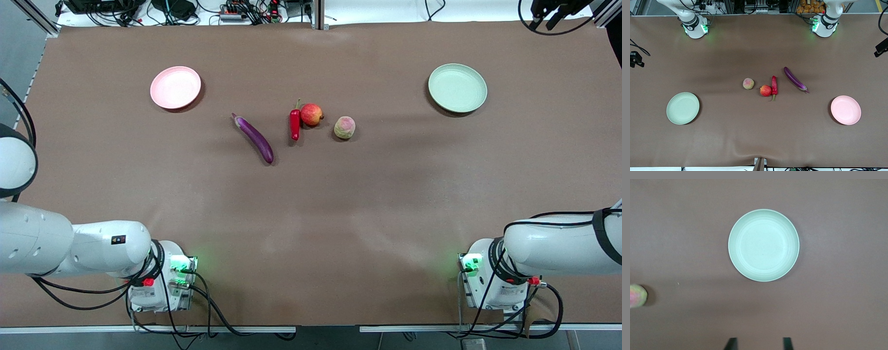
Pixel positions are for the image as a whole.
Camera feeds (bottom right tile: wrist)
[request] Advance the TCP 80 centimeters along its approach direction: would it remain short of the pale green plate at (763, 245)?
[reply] no
